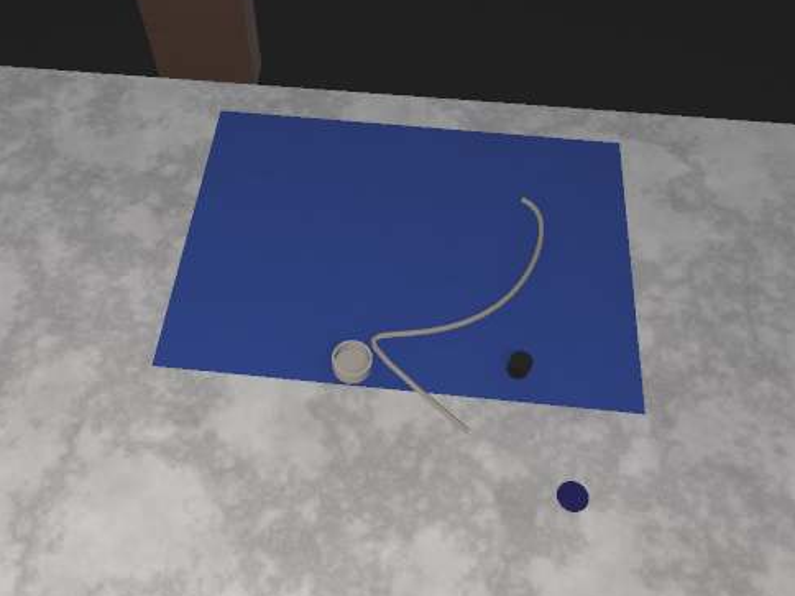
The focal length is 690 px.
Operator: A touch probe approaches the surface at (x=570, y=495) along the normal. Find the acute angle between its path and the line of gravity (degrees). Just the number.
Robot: 0
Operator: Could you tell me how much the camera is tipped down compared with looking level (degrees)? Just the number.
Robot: 57
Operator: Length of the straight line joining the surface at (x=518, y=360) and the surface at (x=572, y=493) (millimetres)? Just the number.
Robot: 113
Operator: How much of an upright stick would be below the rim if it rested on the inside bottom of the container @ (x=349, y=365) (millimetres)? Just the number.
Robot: 11
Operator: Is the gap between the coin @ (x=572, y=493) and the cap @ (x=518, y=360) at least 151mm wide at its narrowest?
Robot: No
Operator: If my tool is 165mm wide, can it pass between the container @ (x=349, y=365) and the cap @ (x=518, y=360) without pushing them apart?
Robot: No
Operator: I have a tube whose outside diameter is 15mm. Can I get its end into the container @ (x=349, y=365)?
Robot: Yes
